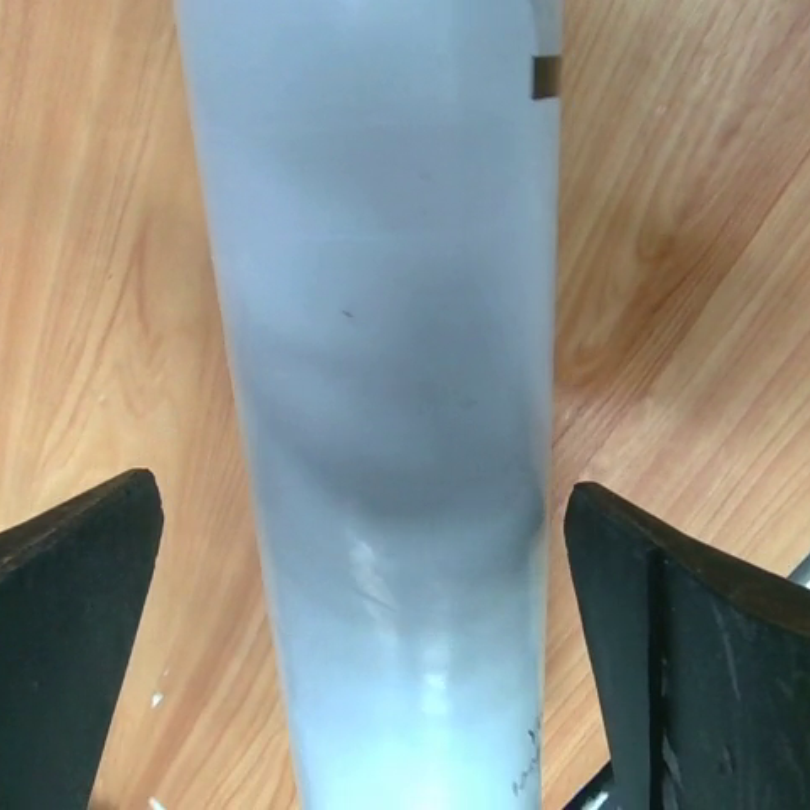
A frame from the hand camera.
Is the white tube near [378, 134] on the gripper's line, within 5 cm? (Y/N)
N

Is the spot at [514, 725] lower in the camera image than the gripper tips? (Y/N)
Y.

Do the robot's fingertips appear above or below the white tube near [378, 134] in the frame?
The robot's fingertips appear below the white tube near [378, 134] in the frame.

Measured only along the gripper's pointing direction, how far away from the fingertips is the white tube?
Still 1.4 cm.

